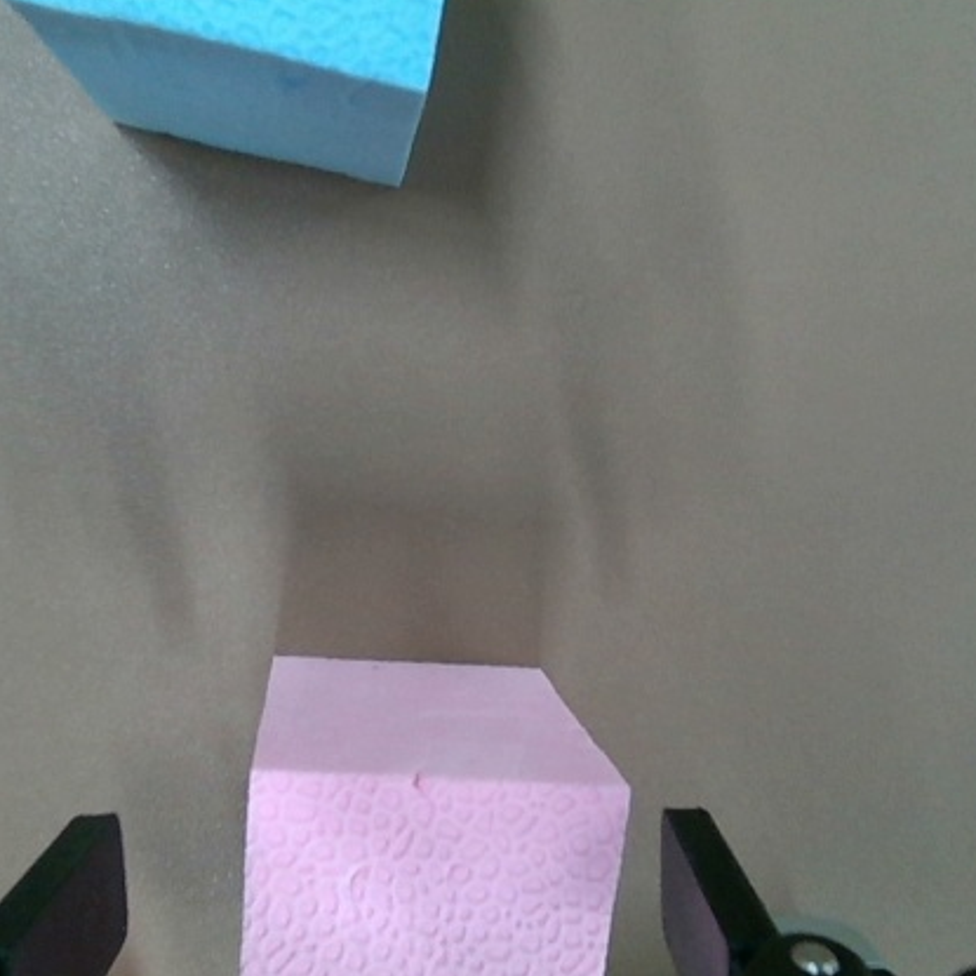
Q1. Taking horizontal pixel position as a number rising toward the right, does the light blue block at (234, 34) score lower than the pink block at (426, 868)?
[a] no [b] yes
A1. b

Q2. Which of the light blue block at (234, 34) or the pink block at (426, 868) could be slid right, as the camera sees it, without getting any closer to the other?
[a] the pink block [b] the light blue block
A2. a

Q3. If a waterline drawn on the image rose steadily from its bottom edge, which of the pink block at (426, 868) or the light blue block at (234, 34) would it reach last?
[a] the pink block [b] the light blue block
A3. b

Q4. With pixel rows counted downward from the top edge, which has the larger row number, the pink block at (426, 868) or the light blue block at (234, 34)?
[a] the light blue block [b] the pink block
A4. b

